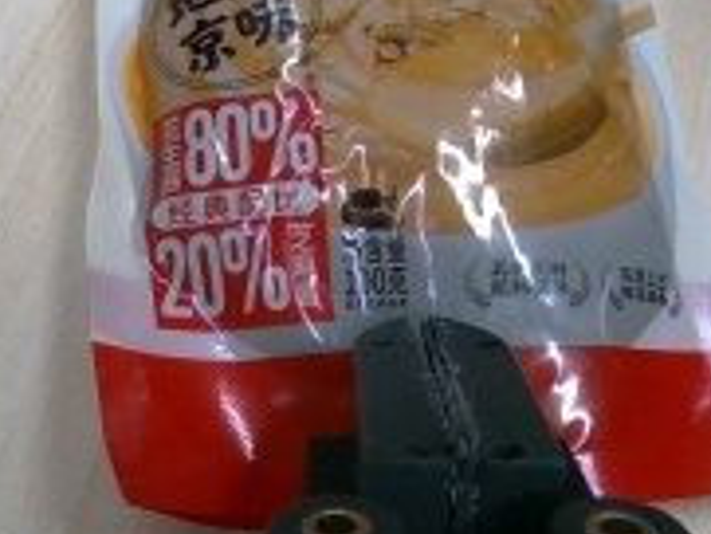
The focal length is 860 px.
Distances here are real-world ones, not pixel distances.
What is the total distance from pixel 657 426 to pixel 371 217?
4.4 cm

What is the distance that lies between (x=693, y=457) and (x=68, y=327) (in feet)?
0.267

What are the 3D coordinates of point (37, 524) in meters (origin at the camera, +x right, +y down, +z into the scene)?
(-0.038, 0.031, 0.100)

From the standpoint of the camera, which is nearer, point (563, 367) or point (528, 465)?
point (528, 465)

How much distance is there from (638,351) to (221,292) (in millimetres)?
53

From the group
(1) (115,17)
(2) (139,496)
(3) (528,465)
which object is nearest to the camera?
(3) (528,465)

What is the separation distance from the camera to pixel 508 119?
0.117 meters

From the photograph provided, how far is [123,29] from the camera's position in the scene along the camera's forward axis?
123mm

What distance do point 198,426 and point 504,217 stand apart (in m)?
0.048

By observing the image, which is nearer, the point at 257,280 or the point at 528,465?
the point at 528,465

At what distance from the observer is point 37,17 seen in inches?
5.09

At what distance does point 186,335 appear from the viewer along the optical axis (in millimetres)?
104

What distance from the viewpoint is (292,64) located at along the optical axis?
0.112 metres

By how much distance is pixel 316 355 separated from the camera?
9.6cm

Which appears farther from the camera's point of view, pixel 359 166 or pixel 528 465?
pixel 359 166

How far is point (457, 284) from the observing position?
0.334 feet

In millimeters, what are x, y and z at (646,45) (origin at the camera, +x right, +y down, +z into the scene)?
(46, -35, 140)

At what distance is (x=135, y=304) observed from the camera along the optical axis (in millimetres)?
106

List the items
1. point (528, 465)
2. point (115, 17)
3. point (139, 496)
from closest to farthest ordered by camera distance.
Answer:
point (528, 465), point (139, 496), point (115, 17)

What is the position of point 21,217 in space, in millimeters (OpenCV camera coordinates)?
(-45, -6, 115)

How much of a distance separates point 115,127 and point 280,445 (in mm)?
51

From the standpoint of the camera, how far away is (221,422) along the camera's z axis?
3.78 inches

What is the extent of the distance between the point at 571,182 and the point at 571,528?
0.065 m
